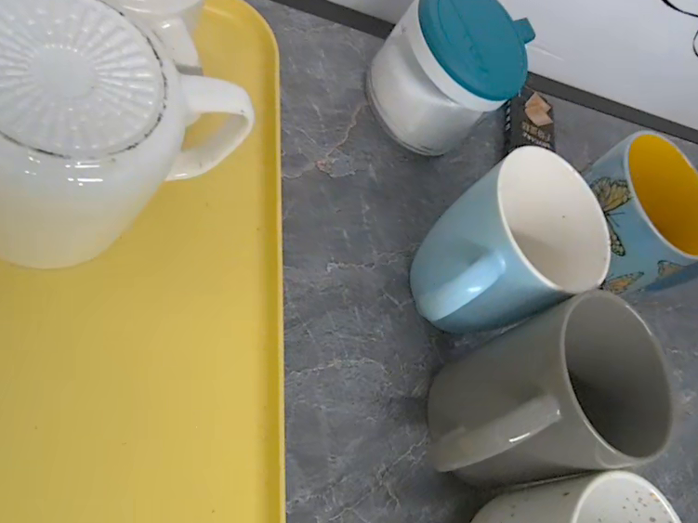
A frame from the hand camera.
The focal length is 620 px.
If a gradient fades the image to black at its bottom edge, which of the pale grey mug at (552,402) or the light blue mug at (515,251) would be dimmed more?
The pale grey mug
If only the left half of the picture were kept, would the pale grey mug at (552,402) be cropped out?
Yes
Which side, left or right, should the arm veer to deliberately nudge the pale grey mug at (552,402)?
Right
